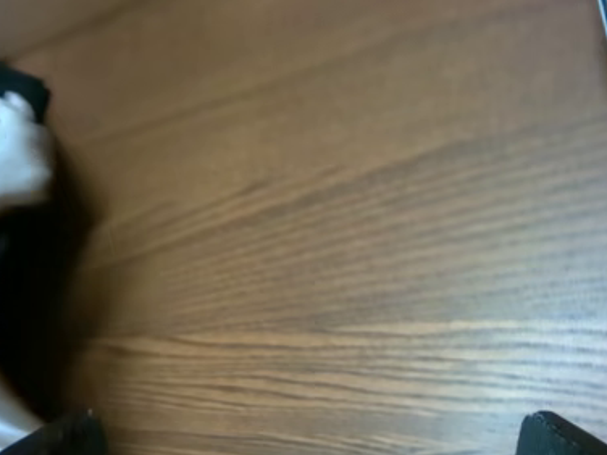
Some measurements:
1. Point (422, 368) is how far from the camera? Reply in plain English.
The z-distance from the camera to point (422, 368) is 0.313 meters.
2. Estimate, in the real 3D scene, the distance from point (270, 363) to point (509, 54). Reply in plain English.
distance from point (270, 363) to point (509, 54) is roughly 0.266 meters
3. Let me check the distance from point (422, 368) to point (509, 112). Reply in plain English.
Point (422, 368) and point (509, 112) are 0.172 meters apart.
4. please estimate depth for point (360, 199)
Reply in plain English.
The range from the camera to point (360, 199) is 0.371 meters.
